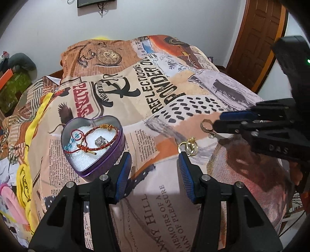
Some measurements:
Q: camera to the bedspread located at (155, 81) distance pls
A: 28 centimetres B: 41 centimetres C: 88 centimetres D: 60 centimetres
A: A
Q: Depth to the purple heart-shaped tin located at (108, 162), please.
A: 15 centimetres B: 9 centimetres
A: A
Q: Between the spot at pixel (64, 131) and the spot at pixel (81, 78), which is at greater depth?
A: the spot at pixel (81, 78) B: the spot at pixel (64, 131)
A: A
Q: camera to the spot at pixel (115, 144) distance pls
A: 7 centimetres B: 15 centimetres C: 32 centimetres D: 3 centimetres
A: B
Q: Tell me if the spot at pixel (162, 50) is farther away than the spot at pixel (209, 53).
A: No B: Yes
A: A
